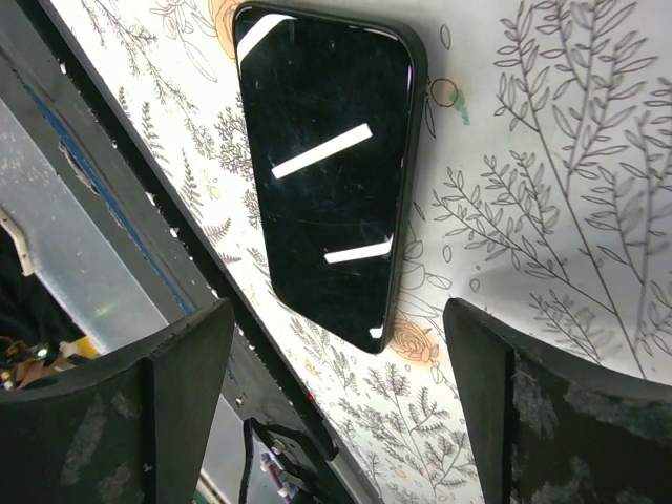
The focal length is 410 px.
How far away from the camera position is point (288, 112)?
0.471ft

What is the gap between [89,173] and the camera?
0.977 feet

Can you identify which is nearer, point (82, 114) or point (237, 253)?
point (237, 253)

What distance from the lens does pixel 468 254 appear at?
14.5cm

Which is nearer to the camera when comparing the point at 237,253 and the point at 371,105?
the point at 371,105

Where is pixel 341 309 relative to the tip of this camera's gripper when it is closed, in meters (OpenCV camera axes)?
(0.002, 0.005, 0.045)

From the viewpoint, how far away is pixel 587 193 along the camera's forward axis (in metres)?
0.111

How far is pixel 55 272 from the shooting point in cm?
56.7

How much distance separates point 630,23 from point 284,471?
1.365ft

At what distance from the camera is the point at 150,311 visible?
395 millimetres

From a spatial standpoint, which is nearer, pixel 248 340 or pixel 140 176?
pixel 140 176

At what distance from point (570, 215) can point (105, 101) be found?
0.247 m

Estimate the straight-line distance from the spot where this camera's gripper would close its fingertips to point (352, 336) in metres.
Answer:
0.059

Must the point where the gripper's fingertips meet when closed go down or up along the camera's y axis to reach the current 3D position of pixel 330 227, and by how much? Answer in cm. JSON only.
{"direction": "up", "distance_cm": 3.1}

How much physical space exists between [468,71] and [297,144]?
2.52 inches

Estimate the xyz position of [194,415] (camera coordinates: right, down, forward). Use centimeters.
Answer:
(-4.0, 4.4, 11.3)

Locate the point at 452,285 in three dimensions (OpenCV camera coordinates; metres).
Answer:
(0.043, 0.011, 0.158)

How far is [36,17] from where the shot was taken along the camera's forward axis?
0.230 metres

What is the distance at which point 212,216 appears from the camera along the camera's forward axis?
9.23 inches

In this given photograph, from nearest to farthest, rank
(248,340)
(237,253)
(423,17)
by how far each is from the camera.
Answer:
(423,17)
(237,253)
(248,340)

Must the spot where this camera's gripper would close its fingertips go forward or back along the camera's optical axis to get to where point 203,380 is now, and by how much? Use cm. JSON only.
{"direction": "back", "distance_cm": 3.0}

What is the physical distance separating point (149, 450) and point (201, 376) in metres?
0.032

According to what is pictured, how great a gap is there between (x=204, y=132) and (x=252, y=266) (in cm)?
7.9

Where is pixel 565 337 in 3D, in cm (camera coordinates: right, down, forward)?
(7.8, 2.8, 14.1)

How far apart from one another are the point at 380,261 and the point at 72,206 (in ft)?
1.059

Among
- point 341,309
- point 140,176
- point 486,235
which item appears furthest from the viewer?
point 140,176

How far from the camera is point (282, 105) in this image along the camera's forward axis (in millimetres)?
143
